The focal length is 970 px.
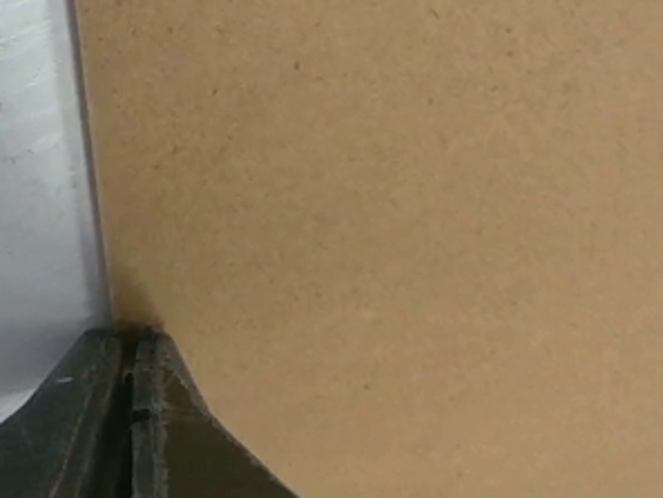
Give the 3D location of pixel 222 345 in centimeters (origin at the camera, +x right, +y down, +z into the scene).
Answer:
(-1.8, 1.5, 15.5)

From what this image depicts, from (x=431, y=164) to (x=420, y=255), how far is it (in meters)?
0.019

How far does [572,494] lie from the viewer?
0.234m

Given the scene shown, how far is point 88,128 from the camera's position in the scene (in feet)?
0.385

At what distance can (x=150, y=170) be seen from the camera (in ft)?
0.413

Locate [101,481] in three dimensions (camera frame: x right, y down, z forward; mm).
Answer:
(-21, 21, 84)

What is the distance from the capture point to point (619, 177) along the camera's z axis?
0.166m

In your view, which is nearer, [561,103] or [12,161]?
[12,161]

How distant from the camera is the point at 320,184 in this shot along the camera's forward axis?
141mm

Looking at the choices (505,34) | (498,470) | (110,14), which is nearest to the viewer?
(110,14)

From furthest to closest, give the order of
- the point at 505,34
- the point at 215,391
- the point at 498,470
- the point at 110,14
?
the point at 498,470
the point at 215,391
the point at 505,34
the point at 110,14

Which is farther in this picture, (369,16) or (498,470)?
(498,470)

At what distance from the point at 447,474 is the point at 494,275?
0.057 metres

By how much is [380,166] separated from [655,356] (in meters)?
0.091

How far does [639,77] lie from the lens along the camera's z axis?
6.04 inches

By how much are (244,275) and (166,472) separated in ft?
0.204

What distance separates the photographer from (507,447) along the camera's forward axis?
0.690 ft

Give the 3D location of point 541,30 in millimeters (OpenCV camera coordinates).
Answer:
(28, -30, 140)

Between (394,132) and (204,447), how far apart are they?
62 millimetres

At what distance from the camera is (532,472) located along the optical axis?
0.723ft

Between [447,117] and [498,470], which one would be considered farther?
[498,470]

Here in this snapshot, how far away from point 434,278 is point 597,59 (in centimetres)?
4.3

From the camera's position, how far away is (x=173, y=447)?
0.093 meters
